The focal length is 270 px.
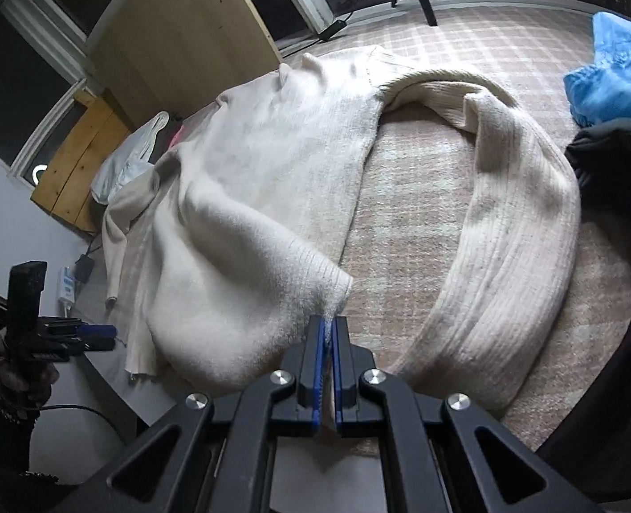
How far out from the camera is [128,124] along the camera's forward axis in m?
0.664

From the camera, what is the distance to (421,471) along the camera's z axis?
0.137 ft

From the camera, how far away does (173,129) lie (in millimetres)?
539

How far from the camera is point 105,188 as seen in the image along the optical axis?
483mm

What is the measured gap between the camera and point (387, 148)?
0.722 ft

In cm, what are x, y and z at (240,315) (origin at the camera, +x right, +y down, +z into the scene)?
(-5.1, 4.0, 17.9)

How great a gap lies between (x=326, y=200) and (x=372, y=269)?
0.072 m

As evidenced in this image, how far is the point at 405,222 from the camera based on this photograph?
0.604ft

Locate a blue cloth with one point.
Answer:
(630,79)

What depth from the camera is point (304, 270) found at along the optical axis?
6.18 inches

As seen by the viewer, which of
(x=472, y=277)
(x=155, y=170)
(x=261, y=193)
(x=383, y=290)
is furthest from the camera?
(x=155, y=170)

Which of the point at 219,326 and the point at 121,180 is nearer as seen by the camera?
the point at 219,326

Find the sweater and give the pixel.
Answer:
(247, 203)

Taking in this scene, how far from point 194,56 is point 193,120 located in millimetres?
158

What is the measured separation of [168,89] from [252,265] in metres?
0.652

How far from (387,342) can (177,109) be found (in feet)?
2.416

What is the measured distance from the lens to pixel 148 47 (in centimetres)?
43.5

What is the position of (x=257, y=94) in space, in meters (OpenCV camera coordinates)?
(-0.099, -0.268, 0.396)

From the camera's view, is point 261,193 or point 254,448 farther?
point 261,193
